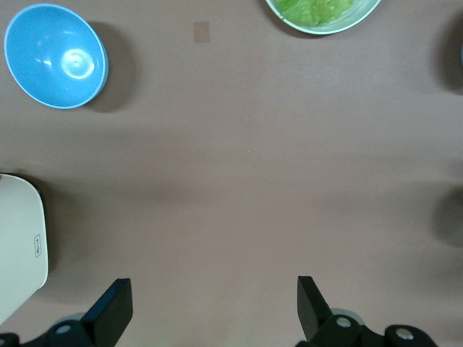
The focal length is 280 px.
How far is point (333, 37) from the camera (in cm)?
43.4
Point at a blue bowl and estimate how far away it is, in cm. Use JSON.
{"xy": [54, 58], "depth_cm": 42.2}
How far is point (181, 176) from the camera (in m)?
0.493
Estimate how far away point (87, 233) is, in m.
0.521
